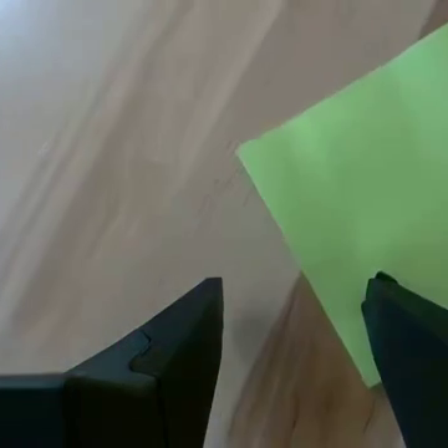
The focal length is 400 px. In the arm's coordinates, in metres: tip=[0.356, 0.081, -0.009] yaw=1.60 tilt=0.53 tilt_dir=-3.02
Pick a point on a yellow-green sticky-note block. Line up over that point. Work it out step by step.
Yellow-green sticky-note block: at (423, 186)
Going straight down, the gripper lands at: (301, 297)
Gap right in the picture ≈ 0.034 m
Gap up in the picture ≈ 0.029 m
Picture right, in the arm's axes = (cos(yaw), sin(yaw)) = (cos(1.60), sin(1.60)) = (-0.029, 1.000)
Picture up, in the arm's axes = (-sin(yaw), cos(yaw)) = (-1.000, -0.029)
Move = gap right · picture right + gap up · picture up = 0.034 · (-0.029, 1.000) + 0.029 · (-1.000, -0.029) = (-0.030, 0.033) m
Target = tip + move = (0.356, 0.081) + (-0.030, 0.033) = (0.326, 0.114) m
Distance to move = √((-0.030)² + 0.033²) = 0.045 m
Lined up before moving (within 0.02 m)? 0.045 ≥ 0.02, so no
